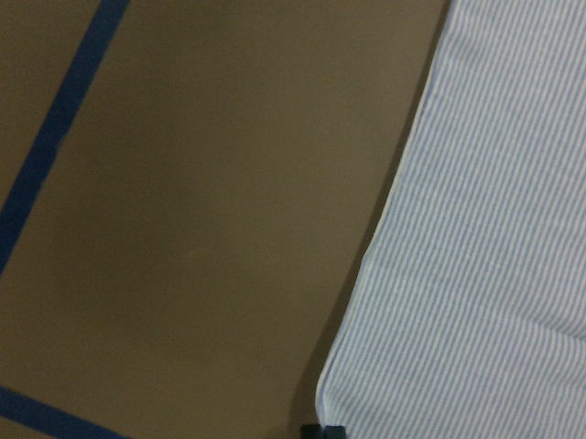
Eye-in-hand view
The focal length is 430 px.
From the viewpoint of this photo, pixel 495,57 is 6.7 inches away.
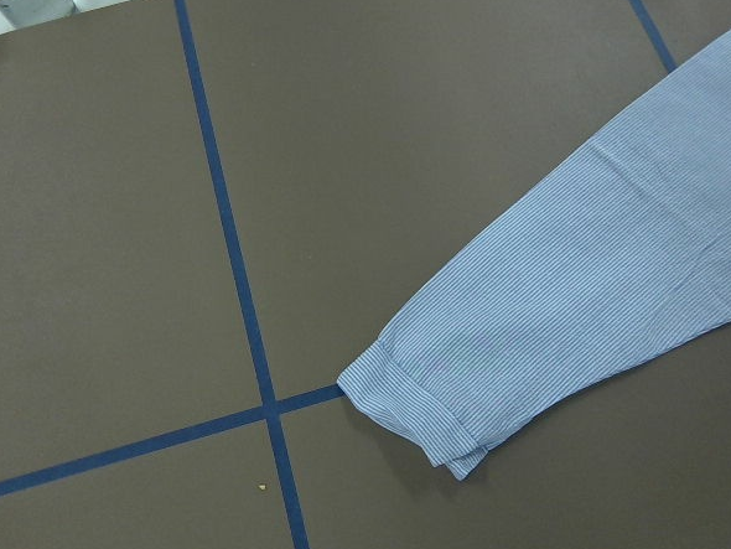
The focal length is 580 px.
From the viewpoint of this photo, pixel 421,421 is 15.9 inches away.
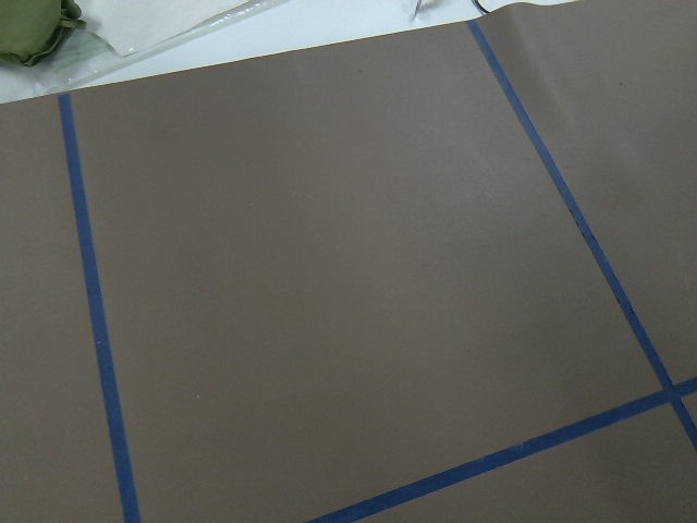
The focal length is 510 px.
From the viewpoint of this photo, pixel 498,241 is 16.9 inches away.
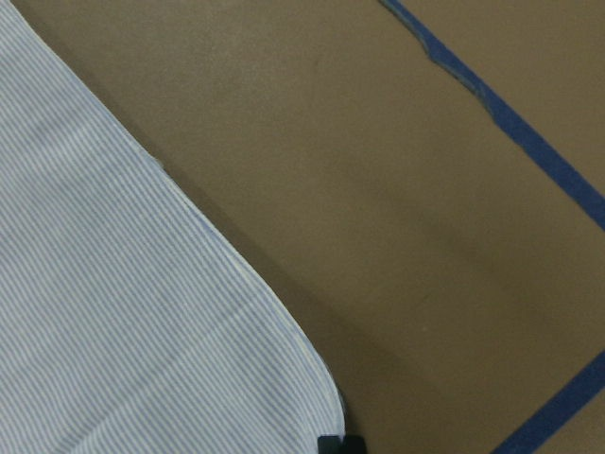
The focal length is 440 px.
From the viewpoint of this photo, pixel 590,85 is 7.5 inches away.
